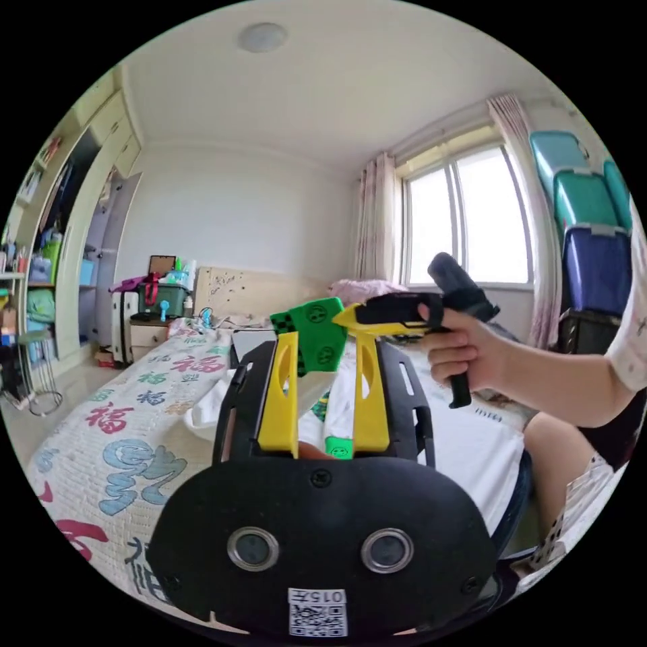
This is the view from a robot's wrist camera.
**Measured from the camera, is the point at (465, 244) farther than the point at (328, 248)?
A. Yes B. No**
B

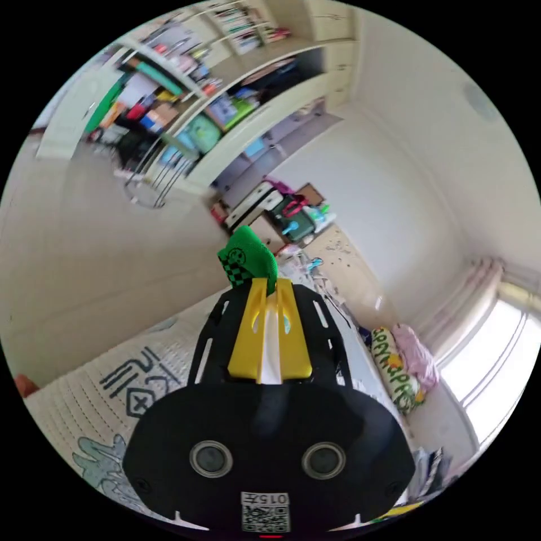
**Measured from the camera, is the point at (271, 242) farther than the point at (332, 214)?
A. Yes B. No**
B

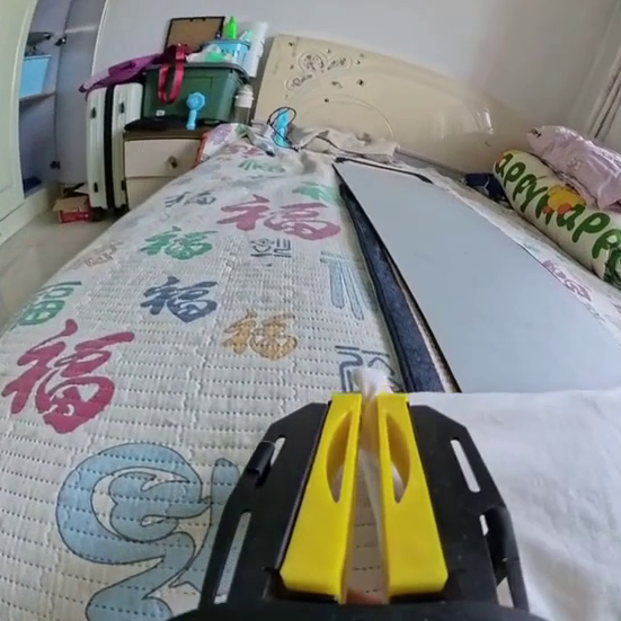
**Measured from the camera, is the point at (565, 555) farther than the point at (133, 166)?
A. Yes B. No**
B

